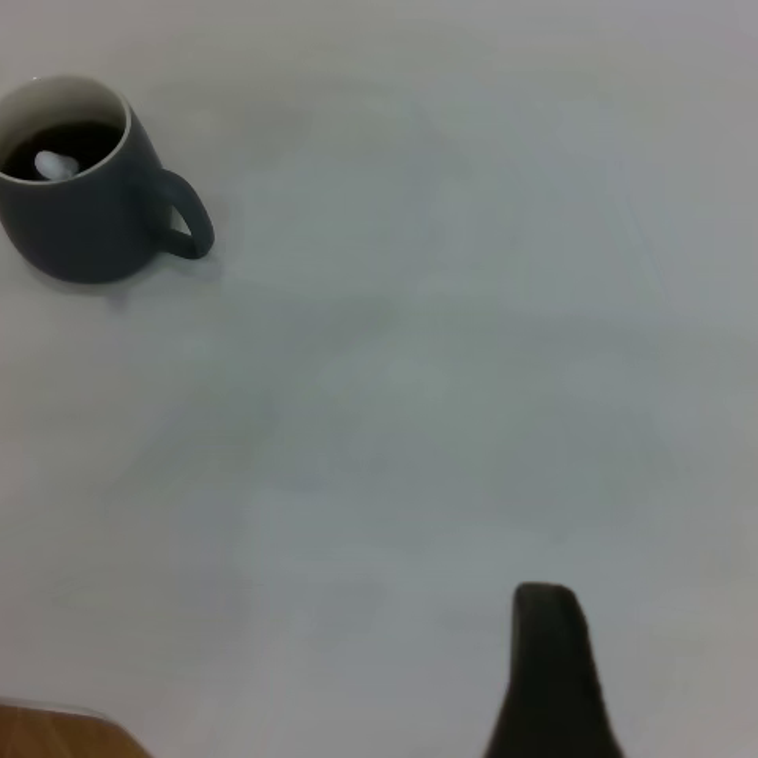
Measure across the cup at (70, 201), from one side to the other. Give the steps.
Real size ≈ 9.6 cm
Edges: (14, 244), (151, 141)
Size in pixels = √((151 - 14)² + (244 - 141)²) = 171 px
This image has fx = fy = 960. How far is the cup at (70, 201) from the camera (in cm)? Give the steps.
Distance = focal length · real size / size in pixels = 960 · 9.6 / 171 = 53.9 cm
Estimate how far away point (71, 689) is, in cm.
45.0
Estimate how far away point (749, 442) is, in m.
0.516
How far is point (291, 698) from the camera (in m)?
0.448
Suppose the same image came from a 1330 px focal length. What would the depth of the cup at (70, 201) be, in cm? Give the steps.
Distance = focal length · real size / size in pixels = 1330 · 9.6 / 171 = 74.7 cm
